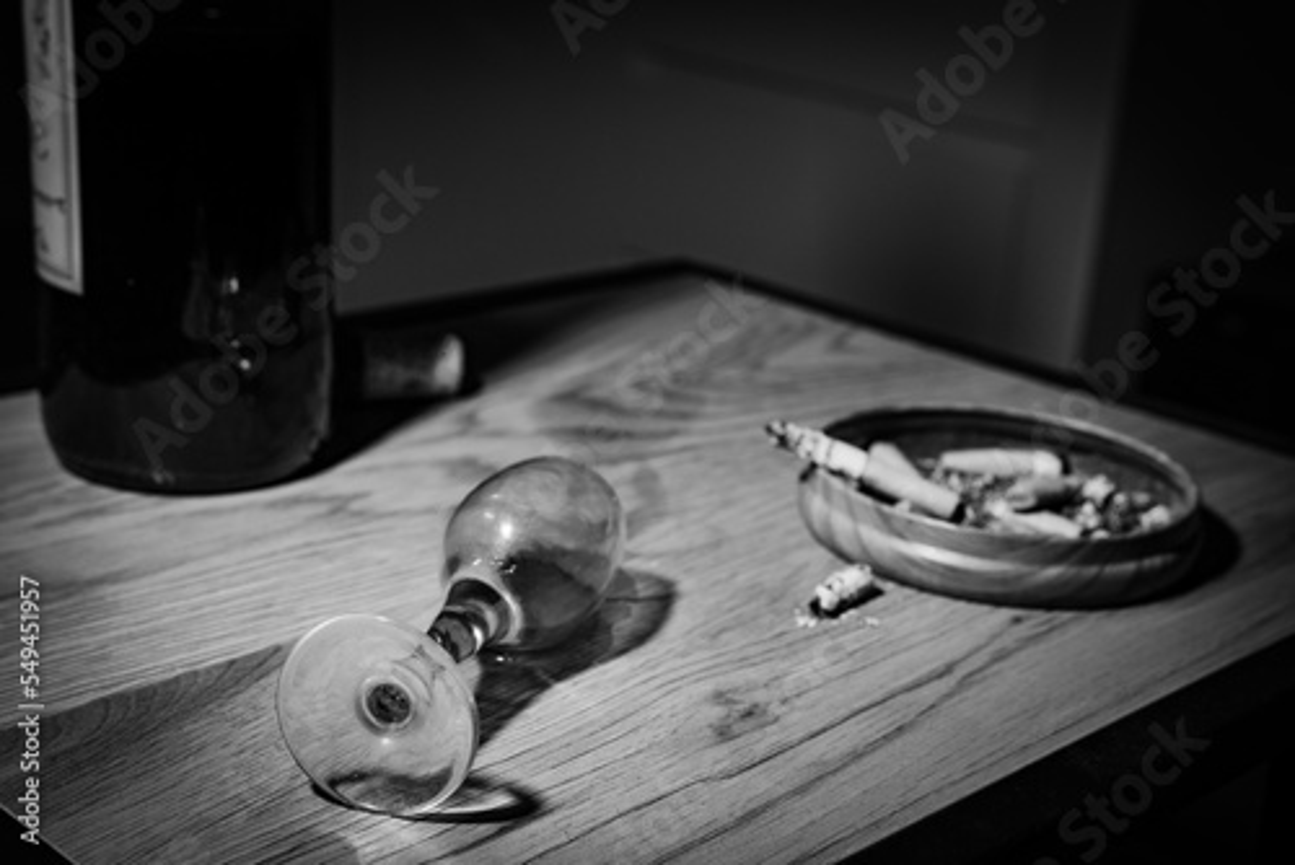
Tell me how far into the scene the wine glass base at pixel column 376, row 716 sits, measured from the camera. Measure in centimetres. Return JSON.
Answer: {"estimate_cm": 58.6}
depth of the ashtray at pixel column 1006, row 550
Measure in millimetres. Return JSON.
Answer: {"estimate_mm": 692}
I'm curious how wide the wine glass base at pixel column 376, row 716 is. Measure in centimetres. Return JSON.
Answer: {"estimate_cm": 4.7}
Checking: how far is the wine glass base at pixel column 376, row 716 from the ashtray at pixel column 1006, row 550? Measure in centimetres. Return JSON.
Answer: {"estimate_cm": 18.7}
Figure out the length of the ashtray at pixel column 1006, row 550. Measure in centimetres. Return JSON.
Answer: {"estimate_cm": 10.5}
